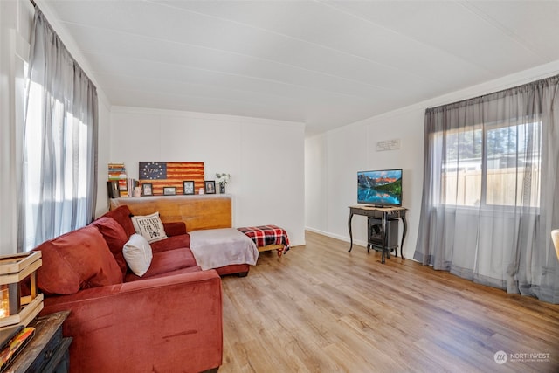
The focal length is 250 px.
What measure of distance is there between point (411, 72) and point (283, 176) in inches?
113

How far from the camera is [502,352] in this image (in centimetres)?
185

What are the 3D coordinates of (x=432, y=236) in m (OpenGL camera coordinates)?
(2.25, -0.73, -3.63)

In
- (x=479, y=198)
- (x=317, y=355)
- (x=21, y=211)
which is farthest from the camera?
(x=479, y=198)

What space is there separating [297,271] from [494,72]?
3.42 m

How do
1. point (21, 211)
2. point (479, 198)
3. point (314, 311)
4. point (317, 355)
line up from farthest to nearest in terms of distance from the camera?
point (479, 198)
point (314, 311)
point (317, 355)
point (21, 211)

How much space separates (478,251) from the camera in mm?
3146

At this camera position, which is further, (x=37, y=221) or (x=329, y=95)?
(x=329, y=95)

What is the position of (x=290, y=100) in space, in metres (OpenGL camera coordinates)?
(0.16, 1.28, -3.70)

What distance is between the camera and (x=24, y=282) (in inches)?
47.6

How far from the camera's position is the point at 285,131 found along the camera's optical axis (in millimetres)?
5020

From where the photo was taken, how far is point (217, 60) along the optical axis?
2.46 meters

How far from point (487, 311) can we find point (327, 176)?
3.87 meters

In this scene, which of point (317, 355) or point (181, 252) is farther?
point (181, 252)

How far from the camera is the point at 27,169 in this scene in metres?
1.50

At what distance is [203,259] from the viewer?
10.2 ft

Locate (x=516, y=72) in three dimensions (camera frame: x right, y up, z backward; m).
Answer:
(2.67, 1.29, -2.79)

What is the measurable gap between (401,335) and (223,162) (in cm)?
362

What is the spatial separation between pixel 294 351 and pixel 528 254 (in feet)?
9.13

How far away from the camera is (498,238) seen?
2.97 meters

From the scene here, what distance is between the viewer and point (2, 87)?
1227 millimetres

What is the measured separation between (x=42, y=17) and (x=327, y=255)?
4289 mm
